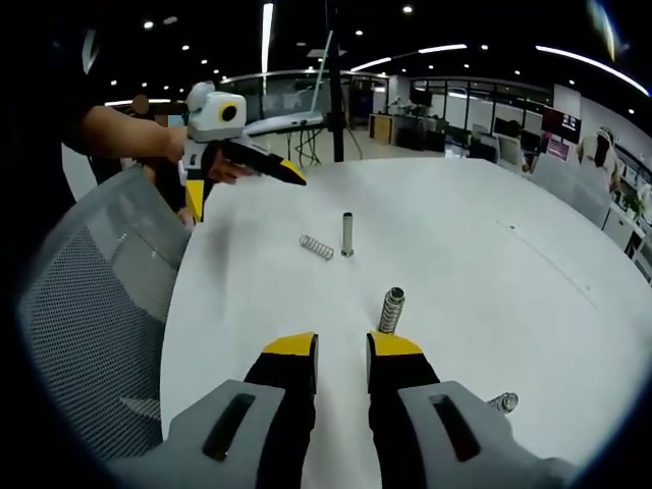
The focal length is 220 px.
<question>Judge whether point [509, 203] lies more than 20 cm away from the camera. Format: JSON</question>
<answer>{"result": true}</answer>
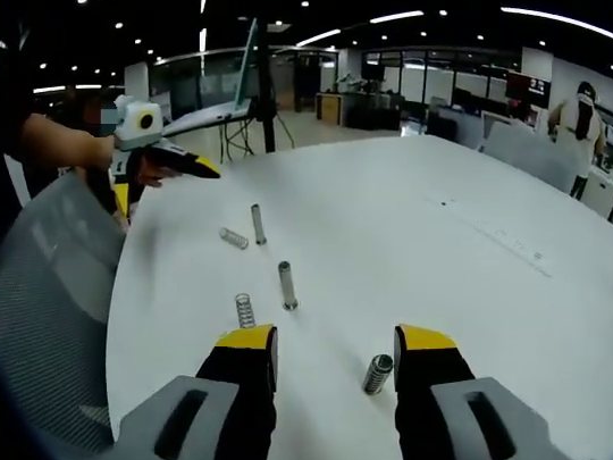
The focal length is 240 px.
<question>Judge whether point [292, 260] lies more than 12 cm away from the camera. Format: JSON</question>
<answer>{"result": true}</answer>
